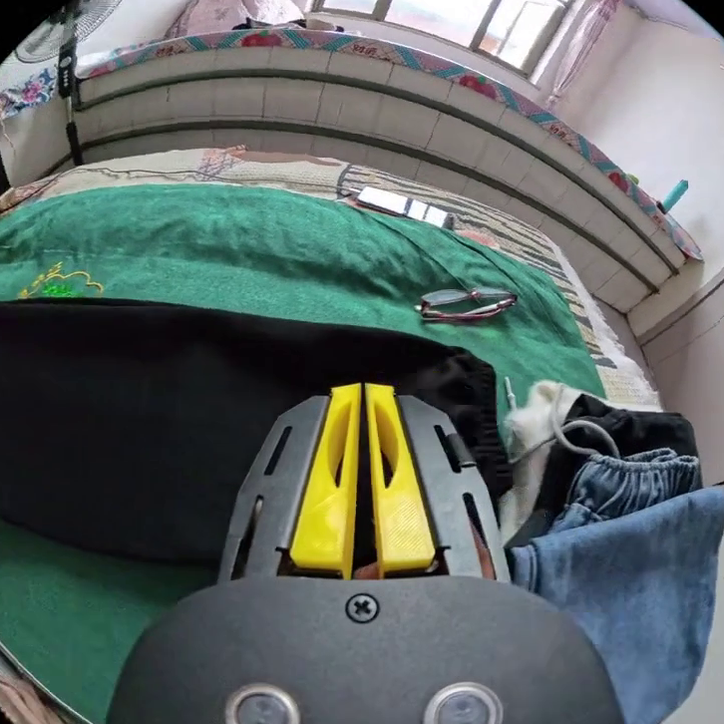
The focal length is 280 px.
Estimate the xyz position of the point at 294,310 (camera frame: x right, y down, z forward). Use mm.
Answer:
(-72, -56, 294)

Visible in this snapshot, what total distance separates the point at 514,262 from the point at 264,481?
1.660 ft

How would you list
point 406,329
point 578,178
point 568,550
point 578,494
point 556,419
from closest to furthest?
1. point 568,550
2. point 578,494
3. point 556,419
4. point 406,329
5. point 578,178

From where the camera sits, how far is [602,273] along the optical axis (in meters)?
1.288

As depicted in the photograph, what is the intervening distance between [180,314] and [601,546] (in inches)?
16.08

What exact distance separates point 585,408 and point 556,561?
0.159 m

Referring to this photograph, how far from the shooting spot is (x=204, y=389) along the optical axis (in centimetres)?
21.9

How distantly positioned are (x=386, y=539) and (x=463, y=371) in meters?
0.197

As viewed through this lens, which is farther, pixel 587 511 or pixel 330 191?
pixel 330 191

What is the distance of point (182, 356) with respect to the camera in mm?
226

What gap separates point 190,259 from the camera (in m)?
0.303

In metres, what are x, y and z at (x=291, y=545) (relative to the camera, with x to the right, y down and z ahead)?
(-0.018, 0.044, 0.057)

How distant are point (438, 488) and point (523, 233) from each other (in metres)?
0.696

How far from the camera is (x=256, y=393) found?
230 millimetres

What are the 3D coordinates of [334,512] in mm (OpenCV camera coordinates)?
(-7, 39, 66)

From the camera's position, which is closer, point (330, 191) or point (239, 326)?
point (239, 326)

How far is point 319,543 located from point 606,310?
7.219 ft

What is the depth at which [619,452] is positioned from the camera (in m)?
0.190

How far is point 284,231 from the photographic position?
34.1 cm

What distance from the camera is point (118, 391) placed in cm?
19.7

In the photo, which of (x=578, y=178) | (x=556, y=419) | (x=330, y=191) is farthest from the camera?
(x=578, y=178)

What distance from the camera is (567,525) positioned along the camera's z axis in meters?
0.156

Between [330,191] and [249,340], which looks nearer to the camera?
[249,340]
